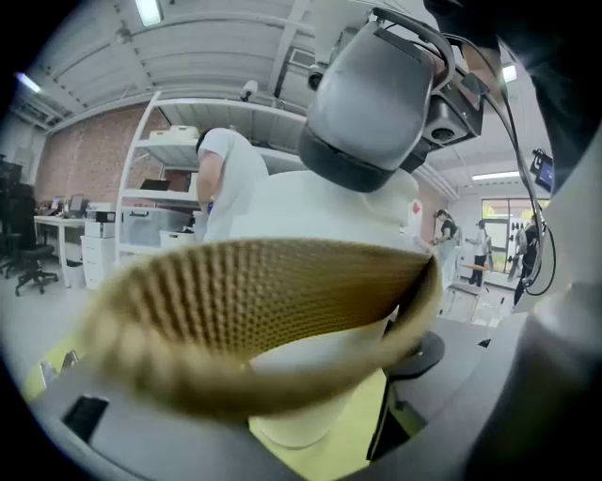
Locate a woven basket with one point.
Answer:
(301, 395)

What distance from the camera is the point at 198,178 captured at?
45.4cm

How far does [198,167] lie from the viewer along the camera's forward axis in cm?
130.7

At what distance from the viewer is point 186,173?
1300 millimetres
